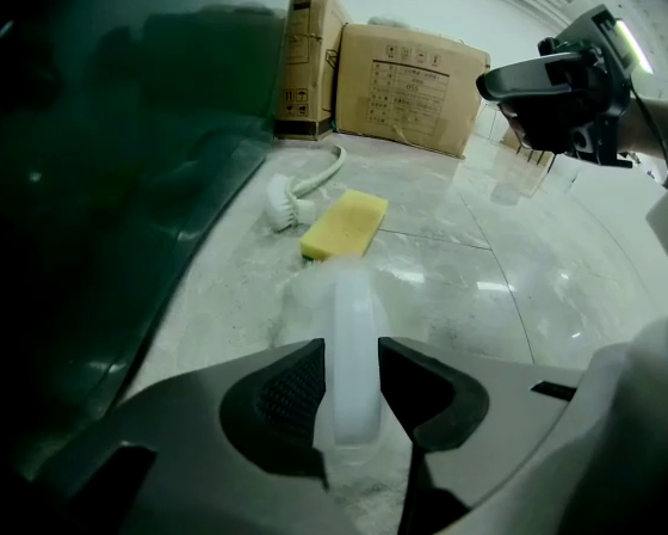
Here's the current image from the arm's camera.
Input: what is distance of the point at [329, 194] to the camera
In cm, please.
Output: around 32.1 centimetres
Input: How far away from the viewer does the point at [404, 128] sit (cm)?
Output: around 55.7 centimetres
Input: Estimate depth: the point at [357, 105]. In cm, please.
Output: around 53.5 centimetres
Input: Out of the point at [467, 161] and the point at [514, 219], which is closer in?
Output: the point at [514, 219]
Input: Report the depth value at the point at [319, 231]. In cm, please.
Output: around 20.6 centimetres
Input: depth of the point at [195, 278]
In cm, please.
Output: around 19.9 centimetres
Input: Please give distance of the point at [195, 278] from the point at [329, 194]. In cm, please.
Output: around 25.8 centimetres
